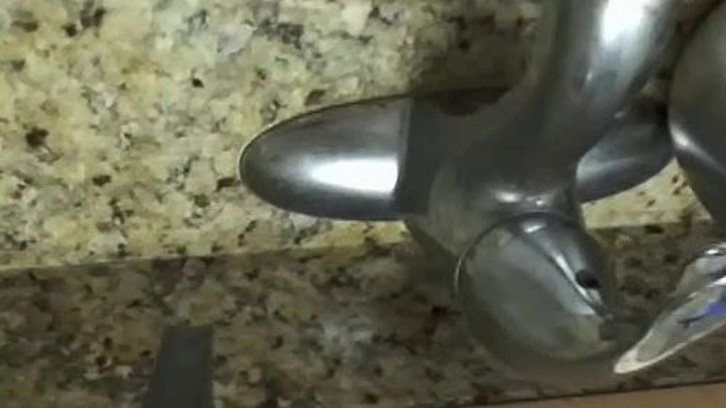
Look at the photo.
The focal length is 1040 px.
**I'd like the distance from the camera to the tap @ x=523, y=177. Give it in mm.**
Approximately 311 mm.

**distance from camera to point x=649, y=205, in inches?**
Approximately 16.6 in.

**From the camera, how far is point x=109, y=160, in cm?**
Approximately 35.4 cm.

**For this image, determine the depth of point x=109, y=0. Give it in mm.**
Approximately 313 mm.

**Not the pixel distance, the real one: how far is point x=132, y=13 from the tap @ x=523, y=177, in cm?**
Approximately 12.9 cm.

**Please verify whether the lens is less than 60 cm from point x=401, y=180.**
Yes.

